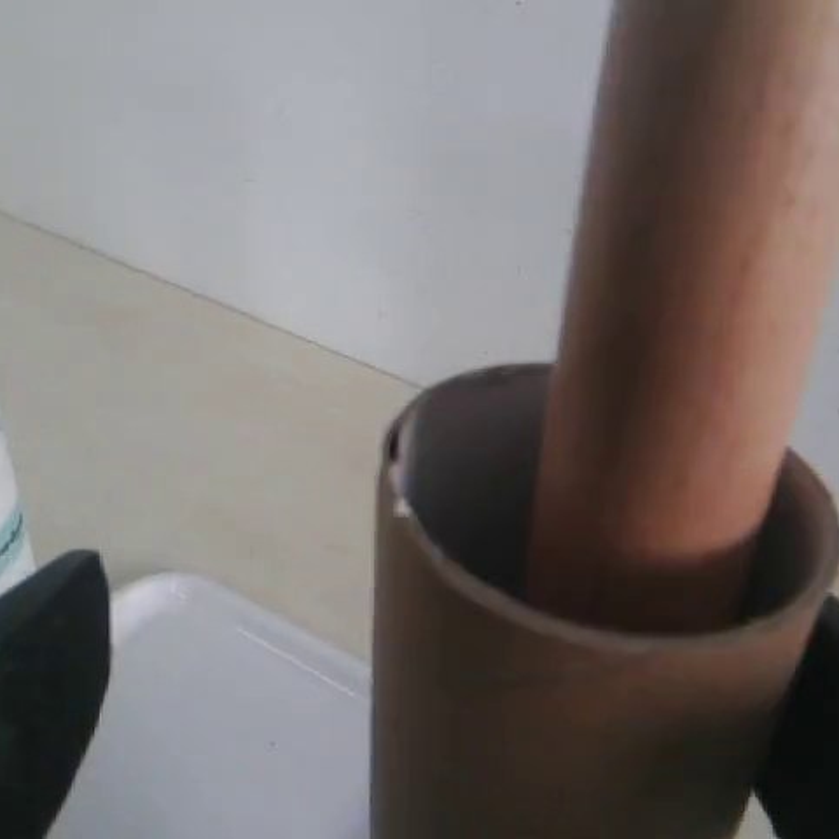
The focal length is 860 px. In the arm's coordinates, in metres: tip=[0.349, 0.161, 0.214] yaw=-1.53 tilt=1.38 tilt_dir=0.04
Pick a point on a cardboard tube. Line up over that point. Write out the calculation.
Cardboard tube: at (736, 112)
Spot straight below the gripper: (425, 612)
Error right in the image ≈ 0.023 m
Error up in the image ≈ -0.015 m (as if seen from straight overhead; perspective puts the point's pixel above the landing spot)
Image right, in the arm's axes = (cos(yaw), sin(yaw)) = (cos(-1.53), sin(-1.53)) = (0.041, -0.999)
Image up, in the arm's axes = (-sin(yaw), cos(yaw)) = (0.999, 0.041)
Move = error right * image right + error up * image up = 0.023 * (0.041, -0.999) + (-0.015) * (0.999, 0.041) = (-0.014, -0.024) m
New position = tip + move = (0.349, 0.161) + (-0.014, -0.024) = (0.335, 0.137) m
Length of the move = sqrt((-0.014)^2 + (-0.024)^2) = 0.028 m
Lined up already (within 0.02 m)? 0.028 >= 0.02, so no
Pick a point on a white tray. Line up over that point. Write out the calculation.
White tray: at (235, 726)
Spot straight below the gripper: (425, 612)
Error right in the image ≈ -0.076 m
Error up in the image ≈ 0.162 m (as if seen from straight overhead; perspective puts the point's pixel below the landing spot)
Image right, in the arm's axes = (cos(yaw), sin(yaw)) = (cos(-1.53), sin(-1.53)) = (0.041, -0.999)
Image up, in the arm's axes = (-sin(yaw), cos(yaw)) = (0.999, 0.041)
Move = error right * image right + error up * image up = -0.076 * (0.041, -0.999) + 0.162 * (0.999, 0.041) = (0.159, 0.083) m
New position = tip + move = (0.349, 0.161) + (0.159, 0.083) = (0.508, 0.244) m
Length of the move = sqrt(0.159^2 + 0.083^2) = 0.179 m
Lined up already (within 0.02 m)? 0.179 >= 0.02, so no
